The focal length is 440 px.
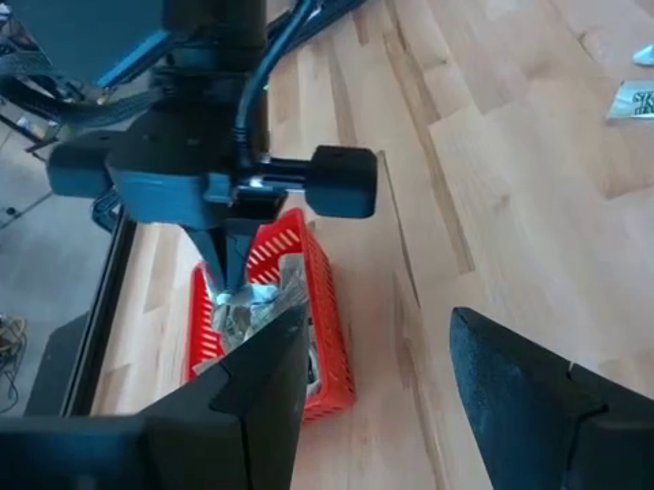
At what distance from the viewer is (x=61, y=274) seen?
8.931 feet

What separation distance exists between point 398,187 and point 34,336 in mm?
2773

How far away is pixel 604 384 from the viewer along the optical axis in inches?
2.57

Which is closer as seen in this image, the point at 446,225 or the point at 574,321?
the point at 574,321

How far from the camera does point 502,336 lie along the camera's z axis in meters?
0.085

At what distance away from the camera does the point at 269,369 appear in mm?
72

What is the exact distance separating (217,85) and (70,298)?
2696 mm

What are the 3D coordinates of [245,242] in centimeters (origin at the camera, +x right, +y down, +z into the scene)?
(-5.0, -0.1, 27.4)

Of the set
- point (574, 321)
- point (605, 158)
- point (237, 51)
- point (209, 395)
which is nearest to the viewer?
point (209, 395)

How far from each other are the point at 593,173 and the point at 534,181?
3.5cm

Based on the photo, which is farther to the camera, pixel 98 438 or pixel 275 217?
pixel 275 217

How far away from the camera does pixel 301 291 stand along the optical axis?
0.326m

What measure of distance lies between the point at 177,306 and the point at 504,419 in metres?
0.421

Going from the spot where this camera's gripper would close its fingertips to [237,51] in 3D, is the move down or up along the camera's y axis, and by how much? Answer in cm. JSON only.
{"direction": "up", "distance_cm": 11.5}

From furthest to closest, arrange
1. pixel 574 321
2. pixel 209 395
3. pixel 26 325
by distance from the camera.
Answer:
pixel 26 325 → pixel 574 321 → pixel 209 395

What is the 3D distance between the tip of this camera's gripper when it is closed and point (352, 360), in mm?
209

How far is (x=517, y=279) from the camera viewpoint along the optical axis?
271mm

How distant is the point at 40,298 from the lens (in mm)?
2707

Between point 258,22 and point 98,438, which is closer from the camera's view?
point 98,438

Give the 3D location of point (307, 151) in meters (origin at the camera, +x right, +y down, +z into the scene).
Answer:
(-0.020, -0.098, 0.464)

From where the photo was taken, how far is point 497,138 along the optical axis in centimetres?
33.5

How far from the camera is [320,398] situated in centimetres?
24.1

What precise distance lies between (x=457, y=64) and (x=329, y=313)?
0.265 meters

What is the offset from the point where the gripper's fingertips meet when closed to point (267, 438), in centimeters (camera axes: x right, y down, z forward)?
(-2.3, 1.0, -4.0)

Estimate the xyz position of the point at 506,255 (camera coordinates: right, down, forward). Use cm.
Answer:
(11.7, 0.7, 28.4)

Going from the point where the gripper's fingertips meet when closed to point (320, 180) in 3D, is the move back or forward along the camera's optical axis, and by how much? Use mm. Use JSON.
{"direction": "forward", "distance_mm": 128}

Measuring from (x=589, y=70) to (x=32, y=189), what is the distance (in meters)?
4.139
